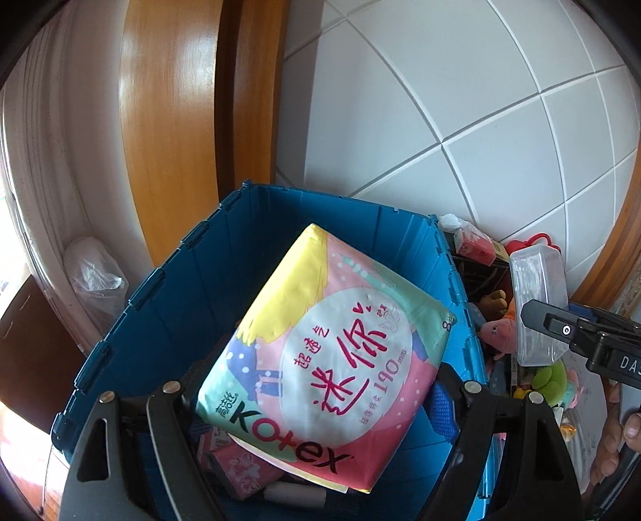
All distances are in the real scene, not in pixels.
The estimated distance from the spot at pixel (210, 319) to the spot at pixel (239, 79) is 49.4 centimetres.
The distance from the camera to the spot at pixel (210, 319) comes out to 38.3 centimetres.
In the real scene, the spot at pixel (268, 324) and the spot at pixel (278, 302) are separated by 0.9 centimetres, point to point.
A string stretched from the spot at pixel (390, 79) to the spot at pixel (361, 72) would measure 7.5 centimetres.
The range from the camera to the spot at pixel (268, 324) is 8.4 centimetres.
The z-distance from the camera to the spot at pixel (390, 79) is 45.7 centimetres.
